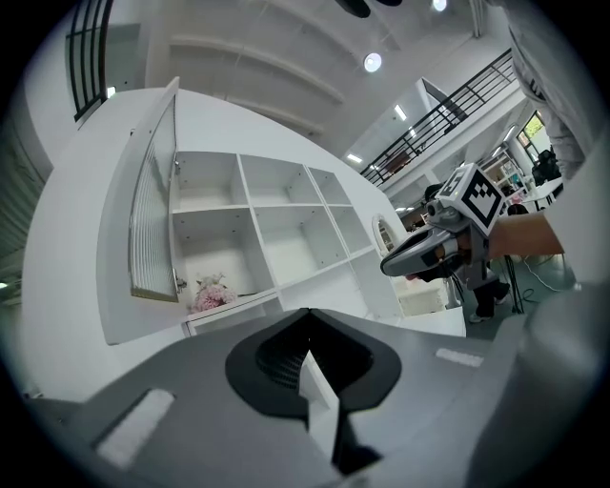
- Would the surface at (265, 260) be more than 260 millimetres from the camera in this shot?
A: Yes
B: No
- A
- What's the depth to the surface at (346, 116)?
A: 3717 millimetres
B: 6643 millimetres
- A
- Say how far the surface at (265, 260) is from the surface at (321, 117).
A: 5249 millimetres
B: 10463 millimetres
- A
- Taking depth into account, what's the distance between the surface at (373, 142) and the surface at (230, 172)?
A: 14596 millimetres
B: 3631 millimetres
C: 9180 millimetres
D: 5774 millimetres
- D
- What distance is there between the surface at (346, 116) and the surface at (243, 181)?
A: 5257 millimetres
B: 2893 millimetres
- A
